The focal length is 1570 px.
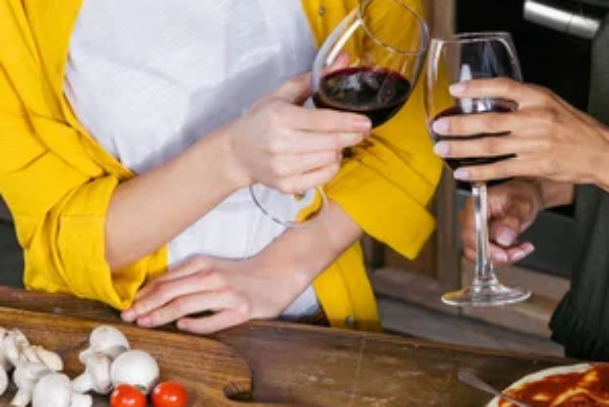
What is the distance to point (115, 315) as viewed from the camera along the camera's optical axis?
195cm

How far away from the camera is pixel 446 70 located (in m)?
1.64

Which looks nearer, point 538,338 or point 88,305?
point 88,305

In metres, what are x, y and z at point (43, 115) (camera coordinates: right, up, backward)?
(-0.32, 0.11, -1.96)

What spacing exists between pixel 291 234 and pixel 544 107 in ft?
1.56

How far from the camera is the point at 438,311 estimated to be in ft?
12.0

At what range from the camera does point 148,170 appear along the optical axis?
2021mm

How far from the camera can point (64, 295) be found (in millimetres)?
1996

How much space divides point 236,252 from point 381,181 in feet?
0.71

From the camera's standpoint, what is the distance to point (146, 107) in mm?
2031

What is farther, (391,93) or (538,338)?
(538,338)

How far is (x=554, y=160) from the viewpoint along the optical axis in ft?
5.52

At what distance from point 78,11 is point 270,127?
1.26 ft

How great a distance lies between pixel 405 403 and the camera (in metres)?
1.75

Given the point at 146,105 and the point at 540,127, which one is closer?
the point at 540,127

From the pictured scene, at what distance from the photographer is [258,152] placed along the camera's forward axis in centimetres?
176

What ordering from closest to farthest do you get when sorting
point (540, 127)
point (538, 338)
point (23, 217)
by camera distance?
point (540, 127)
point (23, 217)
point (538, 338)

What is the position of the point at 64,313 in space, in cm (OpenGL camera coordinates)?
(-29, -14, -195)

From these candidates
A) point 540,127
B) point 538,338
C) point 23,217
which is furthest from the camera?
point 538,338

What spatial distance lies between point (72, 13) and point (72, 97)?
12 cm

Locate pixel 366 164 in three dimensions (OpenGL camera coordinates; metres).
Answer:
(0.08, 0.05, -2.05)

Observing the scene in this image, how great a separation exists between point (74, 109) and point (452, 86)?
61 centimetres

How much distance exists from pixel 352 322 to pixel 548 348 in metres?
1.50
